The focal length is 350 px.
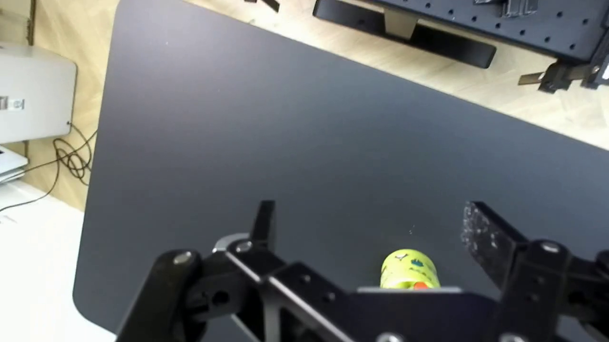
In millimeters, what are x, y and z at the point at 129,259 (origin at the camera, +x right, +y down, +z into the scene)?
(-355, 174, 702)

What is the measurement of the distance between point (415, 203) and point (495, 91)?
106.0cm

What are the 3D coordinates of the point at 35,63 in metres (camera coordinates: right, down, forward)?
(-1.329, -0.539, 1.716)

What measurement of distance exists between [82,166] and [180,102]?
1928 millimetres

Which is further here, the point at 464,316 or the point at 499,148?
the point at 499,148

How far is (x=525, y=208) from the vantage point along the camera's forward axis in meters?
0.50

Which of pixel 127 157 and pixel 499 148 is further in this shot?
pixel 127 157

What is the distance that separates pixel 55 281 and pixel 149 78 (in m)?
1.50

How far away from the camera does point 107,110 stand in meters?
0.62

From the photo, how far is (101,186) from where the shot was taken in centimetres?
67.3

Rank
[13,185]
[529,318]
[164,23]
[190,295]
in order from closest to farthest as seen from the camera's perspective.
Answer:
[529,318] → [190,295] → [164,23] → [13,185]

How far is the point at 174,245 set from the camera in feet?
2.19

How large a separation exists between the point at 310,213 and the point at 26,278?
1.64 m

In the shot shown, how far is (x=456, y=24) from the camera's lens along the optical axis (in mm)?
460

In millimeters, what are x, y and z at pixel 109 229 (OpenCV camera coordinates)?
(-392, 111, 695)

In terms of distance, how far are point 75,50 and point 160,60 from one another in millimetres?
1777

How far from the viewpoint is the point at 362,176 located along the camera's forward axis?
54.7 cm

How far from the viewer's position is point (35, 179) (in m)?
2.24

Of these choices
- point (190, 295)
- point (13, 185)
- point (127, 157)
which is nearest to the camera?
point (190, 295)

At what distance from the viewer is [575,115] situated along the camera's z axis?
1311 mm

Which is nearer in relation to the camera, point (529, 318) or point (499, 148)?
point (529, 318)

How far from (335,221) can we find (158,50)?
403mm

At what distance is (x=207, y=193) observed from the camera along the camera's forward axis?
0.62 m
